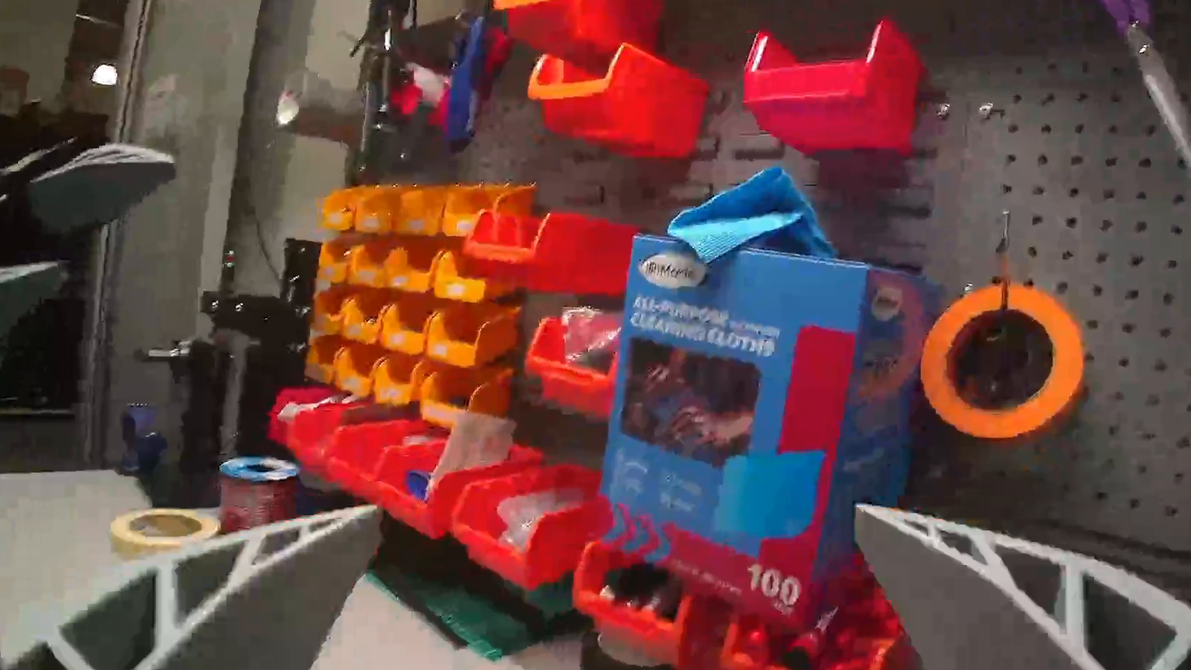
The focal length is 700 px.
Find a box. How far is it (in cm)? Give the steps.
Location: (769, 365)
Endpoints: (723, 599), (790, 255)
Apparent size = √((790 − 723)² + (599 − 255)²) = 350 px
True size ≈ 23.6 cm
Distance from the camera = focal length × true size / apparent size = 700 × 23.6 / 350 = 47.2 cm
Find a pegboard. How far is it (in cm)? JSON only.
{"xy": [1039, 126], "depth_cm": 53.1}
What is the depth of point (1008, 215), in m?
0.543
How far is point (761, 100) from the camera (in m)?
0.533
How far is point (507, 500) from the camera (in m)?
0.675
